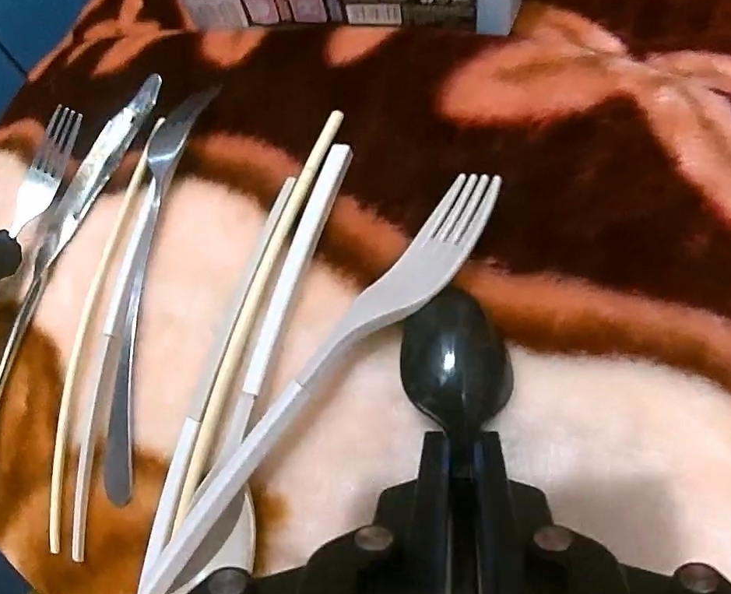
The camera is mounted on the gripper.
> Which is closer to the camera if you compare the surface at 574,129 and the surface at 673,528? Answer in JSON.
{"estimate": "surface at 673,528"}
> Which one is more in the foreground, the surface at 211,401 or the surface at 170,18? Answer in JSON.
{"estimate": "surface at 211,401"}
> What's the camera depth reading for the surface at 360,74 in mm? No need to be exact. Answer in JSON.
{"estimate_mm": 184}
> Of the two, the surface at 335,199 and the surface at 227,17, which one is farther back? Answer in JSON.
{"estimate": "surface at 227,17"}
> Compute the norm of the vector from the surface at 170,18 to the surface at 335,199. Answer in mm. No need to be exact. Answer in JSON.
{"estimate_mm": 249}
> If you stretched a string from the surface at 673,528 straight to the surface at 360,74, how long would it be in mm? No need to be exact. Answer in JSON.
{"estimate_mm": 198}
